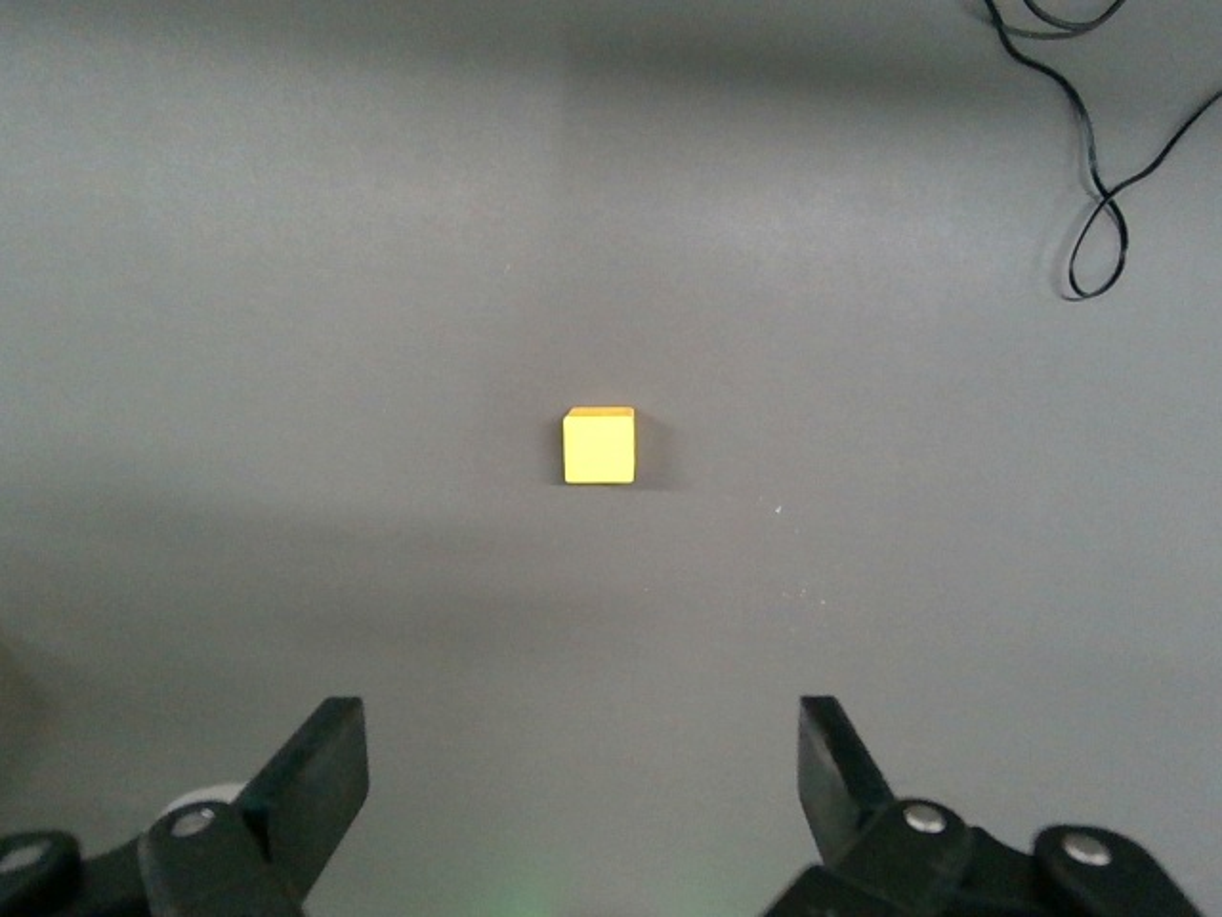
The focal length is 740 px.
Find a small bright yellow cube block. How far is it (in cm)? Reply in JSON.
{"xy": [600, 434], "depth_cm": 54.2}
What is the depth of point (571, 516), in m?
0.603
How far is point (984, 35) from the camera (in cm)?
52.2
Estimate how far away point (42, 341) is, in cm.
59.8
